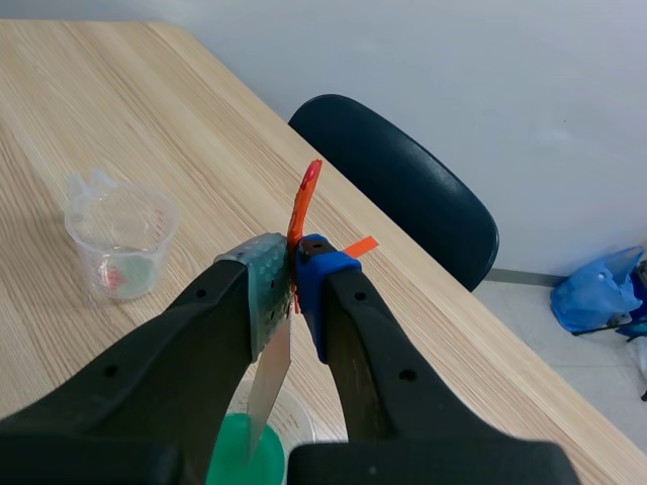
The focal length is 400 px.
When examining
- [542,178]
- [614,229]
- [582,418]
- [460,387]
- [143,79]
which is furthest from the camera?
[614,229]

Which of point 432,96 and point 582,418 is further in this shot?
point 432,96

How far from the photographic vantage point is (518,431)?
454mm

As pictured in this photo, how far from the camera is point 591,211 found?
1507mm

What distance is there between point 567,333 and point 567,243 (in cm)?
43.1

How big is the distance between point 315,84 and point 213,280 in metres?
0.959

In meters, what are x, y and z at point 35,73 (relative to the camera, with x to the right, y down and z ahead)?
(-0.437, -0.249, 0.581)

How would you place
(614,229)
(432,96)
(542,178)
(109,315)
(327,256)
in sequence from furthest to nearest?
1. (614,229)
2. (542,178)
3. (432,96)
4. (109,315)
5. (327,256)

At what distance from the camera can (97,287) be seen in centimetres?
38.1

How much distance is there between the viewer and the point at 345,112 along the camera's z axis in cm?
69.7

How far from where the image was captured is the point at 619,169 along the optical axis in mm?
1352

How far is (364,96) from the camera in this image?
3.325 feet

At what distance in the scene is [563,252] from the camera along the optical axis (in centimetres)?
168.6

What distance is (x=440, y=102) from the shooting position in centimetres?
105.9

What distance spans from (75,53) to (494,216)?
52.26 inches

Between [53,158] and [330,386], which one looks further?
[53,158]

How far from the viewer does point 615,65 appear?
1.047 meters

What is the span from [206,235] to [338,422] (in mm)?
264

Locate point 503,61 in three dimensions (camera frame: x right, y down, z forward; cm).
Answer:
(44.3, -45.5, 99.3)

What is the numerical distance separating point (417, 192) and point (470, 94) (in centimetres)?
55.9

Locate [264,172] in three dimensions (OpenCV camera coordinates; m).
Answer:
(-0.099, -0.104, 0.607)

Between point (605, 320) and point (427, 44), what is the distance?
4.864ft
